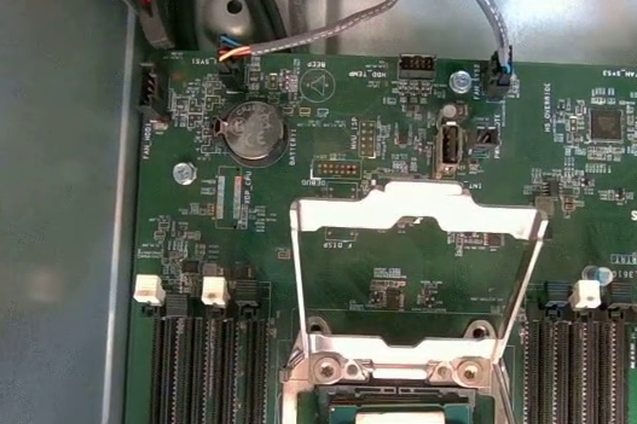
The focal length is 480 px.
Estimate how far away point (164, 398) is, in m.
0.157
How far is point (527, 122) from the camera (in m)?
0.167
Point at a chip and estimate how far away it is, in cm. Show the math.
Position in the image: (606, 120)
Edge pixels: (590, 125), (621, 125)
Apparent span = 621 - 590 = 31 px
Actual span ≈ 1.1 cm
Distance from the camera = focal length × actual span / apparent span = 480 × 1.1 / 31 = 17.0 cm
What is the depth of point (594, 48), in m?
0.185
